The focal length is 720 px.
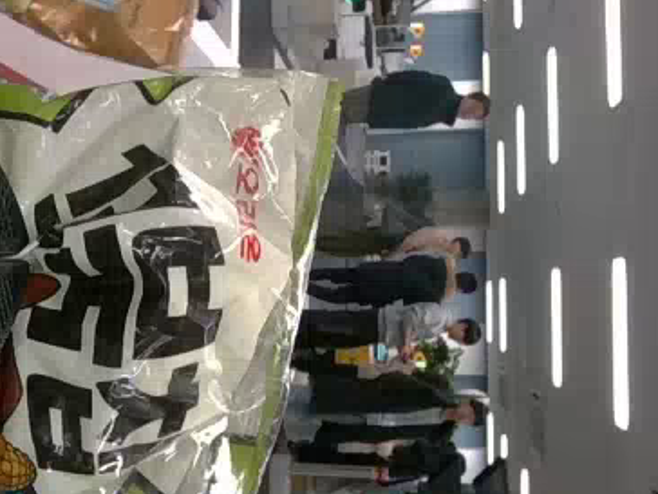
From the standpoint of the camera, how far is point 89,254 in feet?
0.594

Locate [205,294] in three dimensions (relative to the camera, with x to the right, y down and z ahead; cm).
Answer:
(-3.3, 1.3, 18.9)

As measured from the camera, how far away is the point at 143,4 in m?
0.220

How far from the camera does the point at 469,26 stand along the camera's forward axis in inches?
245.86

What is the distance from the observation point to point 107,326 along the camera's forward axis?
0.592 feet

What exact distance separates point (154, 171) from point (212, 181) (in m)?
0.016

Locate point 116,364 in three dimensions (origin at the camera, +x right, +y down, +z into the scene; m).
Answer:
(-0.055, 0.030, 0.180)

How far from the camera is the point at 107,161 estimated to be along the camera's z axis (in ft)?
0.616

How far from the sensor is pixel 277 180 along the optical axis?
203 millimetres

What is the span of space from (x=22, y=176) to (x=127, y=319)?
0.049 metres

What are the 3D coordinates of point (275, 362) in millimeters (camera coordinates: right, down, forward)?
(-16, 33, 204)

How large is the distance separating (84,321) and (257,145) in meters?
0.068

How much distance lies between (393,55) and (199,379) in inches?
262.63

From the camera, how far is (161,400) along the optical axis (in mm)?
187

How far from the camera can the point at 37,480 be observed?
0.184 meters

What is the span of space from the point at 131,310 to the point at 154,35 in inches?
3.71

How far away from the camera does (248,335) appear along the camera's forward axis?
19.8cm
